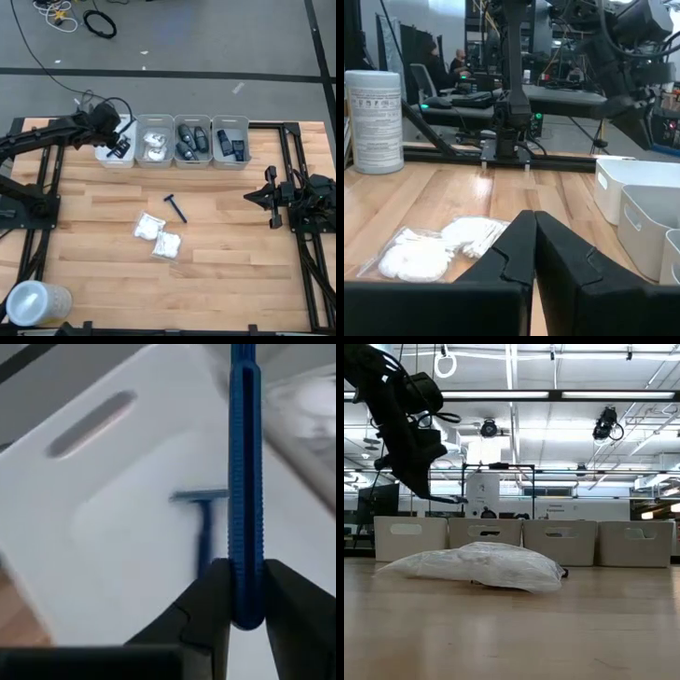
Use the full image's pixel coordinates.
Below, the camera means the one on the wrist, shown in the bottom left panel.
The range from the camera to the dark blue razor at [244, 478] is 10.3 cm.
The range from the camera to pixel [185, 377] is 20.7 cm.
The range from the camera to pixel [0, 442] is 128.7 cm.
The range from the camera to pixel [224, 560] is 10.2 cm.
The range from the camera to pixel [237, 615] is 9.7 cm.
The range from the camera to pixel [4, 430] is 129.6 cm.
